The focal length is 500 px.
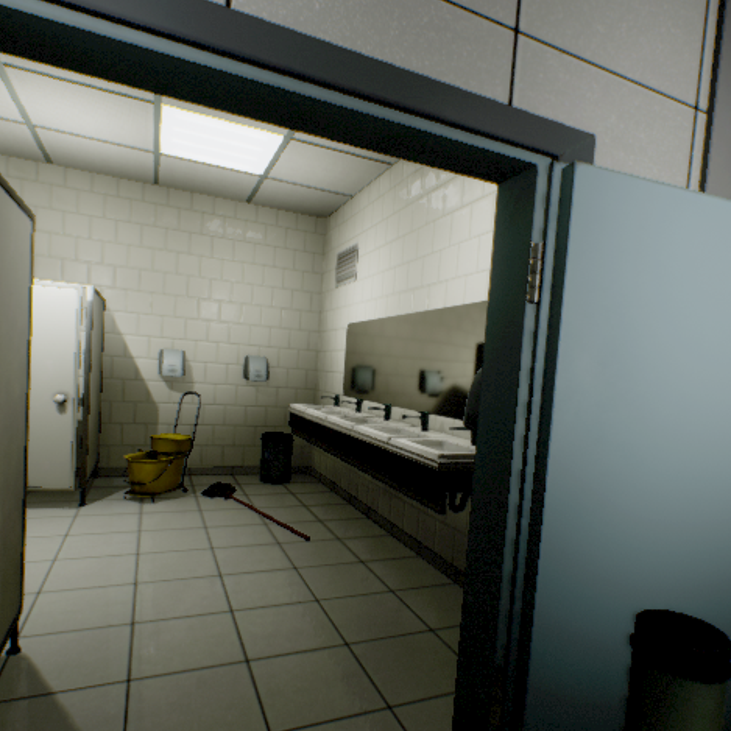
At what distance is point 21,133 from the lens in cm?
466

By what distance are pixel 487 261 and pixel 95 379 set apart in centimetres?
392

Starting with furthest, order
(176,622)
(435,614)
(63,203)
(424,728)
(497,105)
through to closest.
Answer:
(63,203), (435,614), (176,622), (424,728), (497,105)

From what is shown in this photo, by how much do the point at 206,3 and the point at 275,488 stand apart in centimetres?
495

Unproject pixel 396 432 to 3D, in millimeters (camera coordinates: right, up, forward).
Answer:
(241, -525, 3773)

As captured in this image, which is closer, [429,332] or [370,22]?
[370,22]

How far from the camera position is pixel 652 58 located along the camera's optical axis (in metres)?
1.77

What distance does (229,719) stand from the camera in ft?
6.08

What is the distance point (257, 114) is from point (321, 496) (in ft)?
14.7

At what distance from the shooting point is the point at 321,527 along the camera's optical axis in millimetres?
4282

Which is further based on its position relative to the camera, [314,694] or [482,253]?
[482,253]

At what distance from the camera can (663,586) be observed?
1661 millimetres

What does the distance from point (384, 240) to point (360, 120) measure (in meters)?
3.47

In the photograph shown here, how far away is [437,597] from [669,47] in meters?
2.91

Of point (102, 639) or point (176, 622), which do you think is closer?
point (102, 639)

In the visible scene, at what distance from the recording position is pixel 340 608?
281 centimetres

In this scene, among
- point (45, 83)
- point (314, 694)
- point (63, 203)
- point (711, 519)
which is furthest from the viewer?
point (63, 203)

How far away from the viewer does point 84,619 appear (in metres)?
2.52

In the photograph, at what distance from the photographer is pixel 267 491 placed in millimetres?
5397

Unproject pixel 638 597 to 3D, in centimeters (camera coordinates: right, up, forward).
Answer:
(93, -79, 163)

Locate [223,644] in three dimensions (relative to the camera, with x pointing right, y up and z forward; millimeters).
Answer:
(-698, -1383, 2369)

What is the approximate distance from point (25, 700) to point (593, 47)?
10.3 ft

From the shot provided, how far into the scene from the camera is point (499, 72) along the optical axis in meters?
1.53
